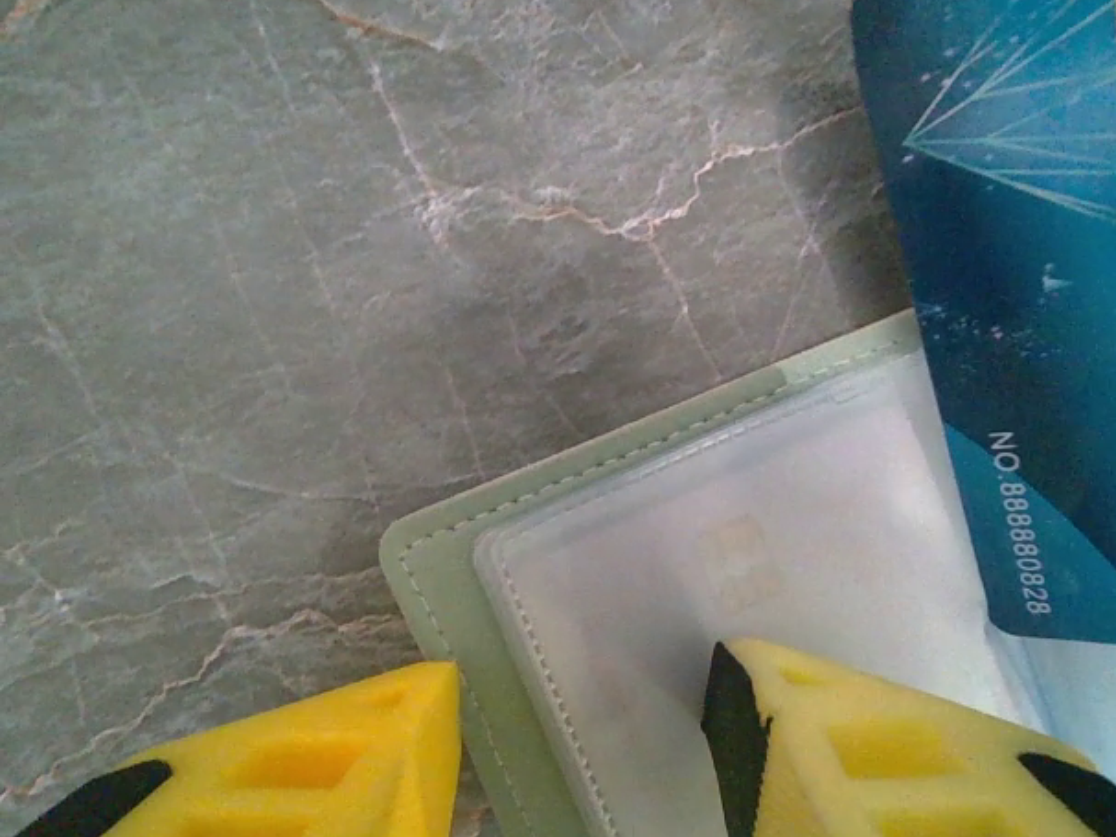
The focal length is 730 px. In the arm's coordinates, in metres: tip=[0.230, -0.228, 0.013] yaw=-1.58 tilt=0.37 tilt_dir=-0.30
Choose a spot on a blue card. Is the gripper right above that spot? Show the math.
Blue card: pixel (1048, 300)
Going straight down, the gripper lands at: (584, 662)
Gap right in the picture ≈ 0.054 m
Gap up in the picture ≈ 0.047 m
Picture right, in the arm's axes = (cos(yaw), sin(yaw)) = (cos(-1.58), sin(-1.58)) = (-0.009, -1.000)
Picture up, in the arm's axes = (-sin(yaw), cos(yaw)) = (1.000, -0.009)
Move = gap right × picture right + gap up × picture up = 0.054 × (-0.009, -1.000) + 0.047 × (1.000, -0.009) = (0.047, -0.054) m
Goal = tip + move = (0.230, -0.228) + (0.047, -0.054) = (0.277, -0.282) m
Distance to move = √(0.047² + (-0.054)²) = 0.072 m
Lined up (within 0.02 m)? 0.072 ≥ 0.02, so no
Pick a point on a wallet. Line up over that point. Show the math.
Wallet: pixel (436, 587)
Going straight down, the gripper lands at: (584, 662)
Gap right in the picture ≈ -0.019 m
Gap up in the picture ≈ 0.011 m
Picture right, in the arm's axes = (cos(yaw), sin(yaw)) = (cos(-1.58), sin(-1.58)) = (-0.009, -1.000)
Picture up, in the arm's axes = (-sin(yaw), cos(yaw)) = (1.000, -0.009)
Move = gap right × picture right + gap up × picture up = -0.019 × (-0.009, -1.000) + 0.011 × (1.000, -0.009) = (0.011, 0.019) m
Goal = tip + move = (0.230, -0.228) + (0.011, 0.019) = (0.241, -0.209) m
Distance to move = √(0.011² + 0.019²) = 0.022 m
Lined up already (within 0.02 m)? 0.022 ≥ 0.02, so no
